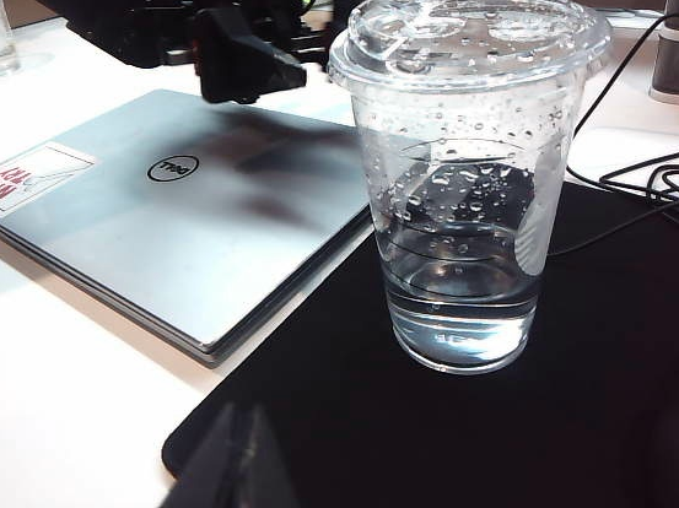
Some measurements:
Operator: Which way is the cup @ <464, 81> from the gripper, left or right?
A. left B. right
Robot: B. right
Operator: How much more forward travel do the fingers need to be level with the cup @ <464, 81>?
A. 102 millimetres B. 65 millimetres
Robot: A. 102 millimetres
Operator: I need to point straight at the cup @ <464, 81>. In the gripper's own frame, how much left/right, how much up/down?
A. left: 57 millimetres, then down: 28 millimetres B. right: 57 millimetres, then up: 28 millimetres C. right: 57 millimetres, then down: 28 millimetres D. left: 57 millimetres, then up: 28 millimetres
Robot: B. right: 57 millimetres, then up: 28 millimetres
